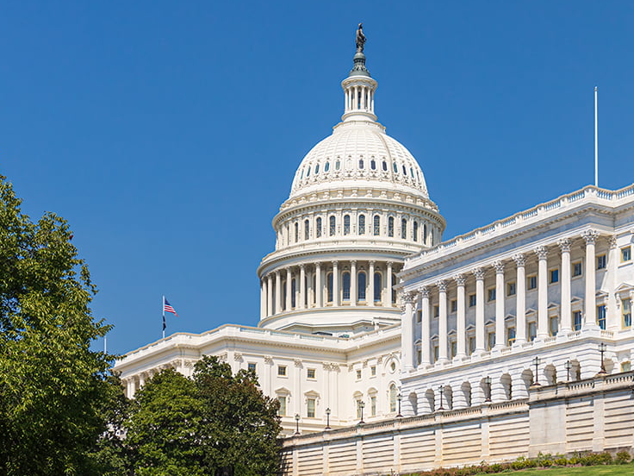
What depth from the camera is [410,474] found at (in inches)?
2987

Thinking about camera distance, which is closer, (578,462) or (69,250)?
(69,250)

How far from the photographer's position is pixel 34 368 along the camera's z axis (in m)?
32.1

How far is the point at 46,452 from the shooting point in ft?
117

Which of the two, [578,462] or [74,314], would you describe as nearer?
[74,314]

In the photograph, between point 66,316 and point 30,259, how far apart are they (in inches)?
105

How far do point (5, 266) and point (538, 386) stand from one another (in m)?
42.1

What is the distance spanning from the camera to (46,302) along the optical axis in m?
36.0

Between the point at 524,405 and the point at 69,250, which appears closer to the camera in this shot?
the point at 69,250

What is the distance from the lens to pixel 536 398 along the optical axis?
71.2 meters

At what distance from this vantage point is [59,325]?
3538 cm

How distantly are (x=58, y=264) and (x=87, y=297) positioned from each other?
1.43 metres

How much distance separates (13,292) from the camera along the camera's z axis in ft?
124

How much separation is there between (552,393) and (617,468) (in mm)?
13442

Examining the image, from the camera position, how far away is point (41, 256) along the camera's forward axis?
37977 millimetres

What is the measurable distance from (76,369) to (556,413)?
135ft

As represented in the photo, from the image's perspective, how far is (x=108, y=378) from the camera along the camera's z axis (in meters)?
38.8

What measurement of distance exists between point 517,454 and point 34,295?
43064mm

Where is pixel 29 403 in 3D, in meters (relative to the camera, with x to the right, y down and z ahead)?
(-7.44, 4.28, 31.91)

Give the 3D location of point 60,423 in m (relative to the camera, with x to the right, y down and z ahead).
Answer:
(-7.36, 5.34, 35.37)

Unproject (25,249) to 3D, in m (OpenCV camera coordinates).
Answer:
(-8.88, 0.36, 37.68)
